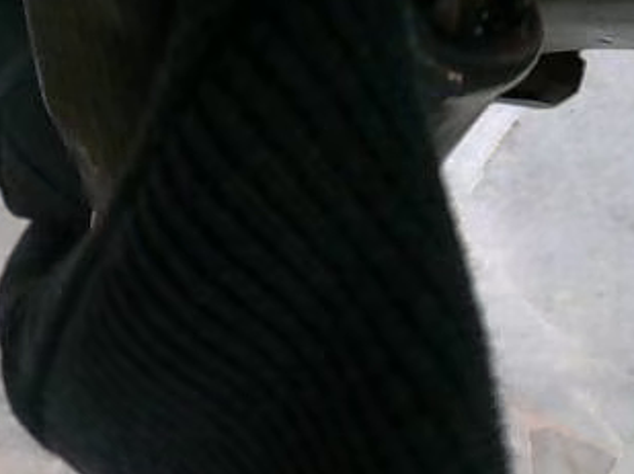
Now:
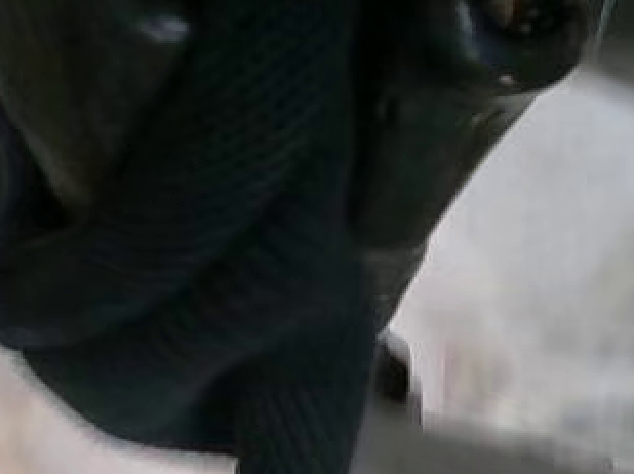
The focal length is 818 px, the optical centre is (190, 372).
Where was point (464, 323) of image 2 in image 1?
[553, 405]
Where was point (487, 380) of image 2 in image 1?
[584, 472]
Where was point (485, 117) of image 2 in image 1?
on the gripper
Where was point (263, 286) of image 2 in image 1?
moved
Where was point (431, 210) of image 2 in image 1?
on the gripper
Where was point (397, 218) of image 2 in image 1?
on the gripper
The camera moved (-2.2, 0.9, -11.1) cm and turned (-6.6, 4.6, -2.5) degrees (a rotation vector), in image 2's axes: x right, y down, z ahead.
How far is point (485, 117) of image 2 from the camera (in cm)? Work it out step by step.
Match in image 1: it moves with the camera, so can't triangulate
Estimated depth ≈ 6.0 cm
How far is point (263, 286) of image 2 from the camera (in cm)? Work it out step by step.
Match in image 1: it moved, so can't triangulate
Estimated depth ≈ 6.4 cm
